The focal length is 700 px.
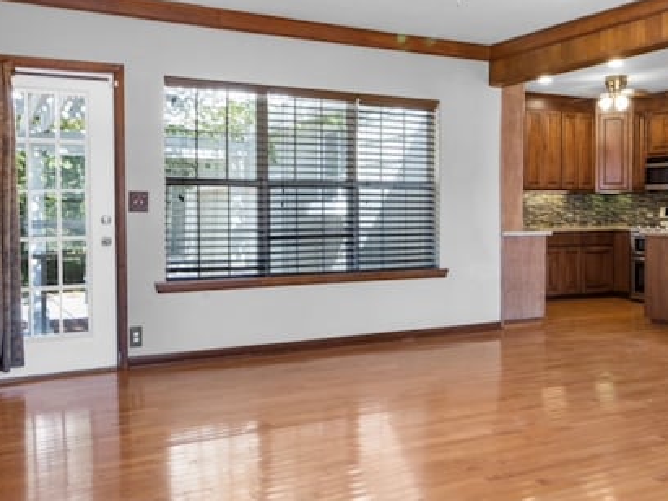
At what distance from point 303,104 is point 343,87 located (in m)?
0.39

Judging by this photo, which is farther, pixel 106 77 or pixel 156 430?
pixel 106 77

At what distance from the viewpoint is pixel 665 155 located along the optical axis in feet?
28.6

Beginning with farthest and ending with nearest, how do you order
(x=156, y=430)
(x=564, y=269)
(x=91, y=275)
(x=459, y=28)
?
(x=564, y=269)
(x=459, y=28)
(x=91, y=275)
(x=156, y=430)

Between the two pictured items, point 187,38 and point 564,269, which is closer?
point 187,38

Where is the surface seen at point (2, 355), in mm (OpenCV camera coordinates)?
(-2117, 669, 4444)

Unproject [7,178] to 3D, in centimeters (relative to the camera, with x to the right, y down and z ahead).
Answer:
(-205, -45, 439)

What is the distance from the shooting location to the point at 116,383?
4.58 m

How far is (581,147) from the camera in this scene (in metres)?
9.09

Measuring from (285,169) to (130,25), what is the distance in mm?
1543

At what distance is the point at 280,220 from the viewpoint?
18.3 feet

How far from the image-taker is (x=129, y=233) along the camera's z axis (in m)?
4.93

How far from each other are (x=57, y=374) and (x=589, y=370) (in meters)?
3.70

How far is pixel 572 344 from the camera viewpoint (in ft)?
19.6

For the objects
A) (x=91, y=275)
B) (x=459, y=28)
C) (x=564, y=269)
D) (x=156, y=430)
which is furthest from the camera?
(x=564, y=269)

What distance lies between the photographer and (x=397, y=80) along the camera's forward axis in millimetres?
6022

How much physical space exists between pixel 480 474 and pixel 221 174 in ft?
10.3

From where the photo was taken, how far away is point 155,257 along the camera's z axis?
5025 millimetres

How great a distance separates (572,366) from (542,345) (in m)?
0.80

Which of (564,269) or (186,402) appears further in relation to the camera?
(564,269)

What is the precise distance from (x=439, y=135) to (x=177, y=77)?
240 centimetres

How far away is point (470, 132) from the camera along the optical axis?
643 cm

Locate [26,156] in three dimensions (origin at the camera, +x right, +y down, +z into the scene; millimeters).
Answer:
(-2032, -618, 4618)
